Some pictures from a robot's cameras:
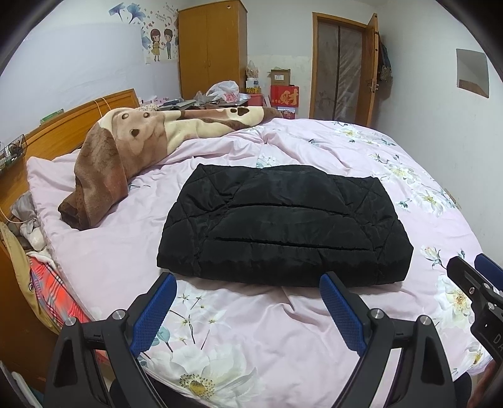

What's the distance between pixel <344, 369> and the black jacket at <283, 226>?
About 10.6 in, straight-line.
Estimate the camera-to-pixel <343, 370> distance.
About 8.1 in.
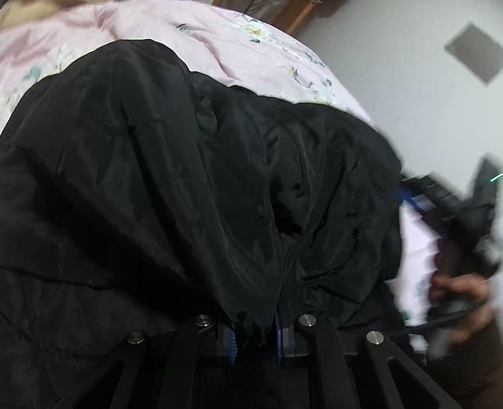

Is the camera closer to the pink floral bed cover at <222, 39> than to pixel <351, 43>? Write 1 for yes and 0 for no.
1
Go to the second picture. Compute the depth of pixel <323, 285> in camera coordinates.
The camera is 6.0 in from pixel <323, 285>.
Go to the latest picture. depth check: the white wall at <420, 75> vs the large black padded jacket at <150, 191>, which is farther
I'd go with the white wall.
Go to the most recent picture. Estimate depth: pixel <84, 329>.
About 3.5 in from the camera.
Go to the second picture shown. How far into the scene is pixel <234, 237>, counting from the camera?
It's 4.5 in away.
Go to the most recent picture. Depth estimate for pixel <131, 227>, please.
3.6 in.
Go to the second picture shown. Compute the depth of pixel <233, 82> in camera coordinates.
14.1 in, roughly.
